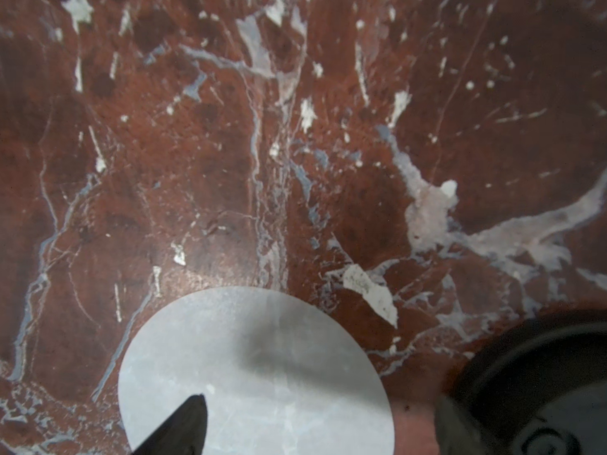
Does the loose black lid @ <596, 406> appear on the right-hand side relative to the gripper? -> yes
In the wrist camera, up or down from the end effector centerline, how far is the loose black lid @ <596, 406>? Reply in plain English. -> Aligning the fingers with the loose black lid @ <596, 406>, as seen in the wrist camera, takes a vertical move of 13 millimetres up.
